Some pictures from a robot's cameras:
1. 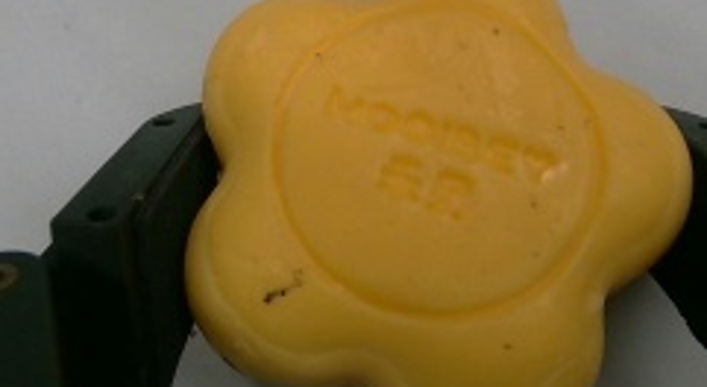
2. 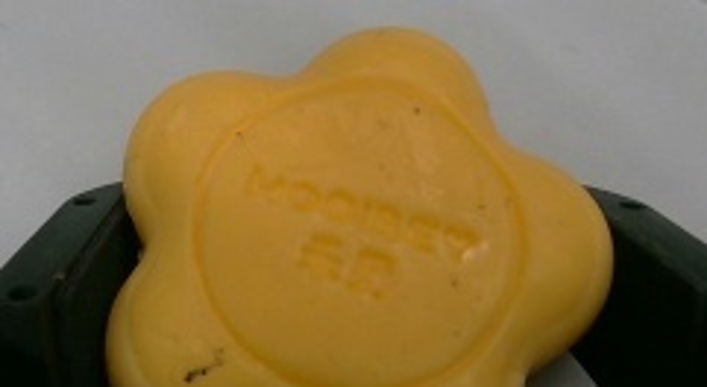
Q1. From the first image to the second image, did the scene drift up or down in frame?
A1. Down

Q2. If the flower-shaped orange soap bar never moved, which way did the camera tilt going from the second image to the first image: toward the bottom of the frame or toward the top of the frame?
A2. Toward the bottom of the frame

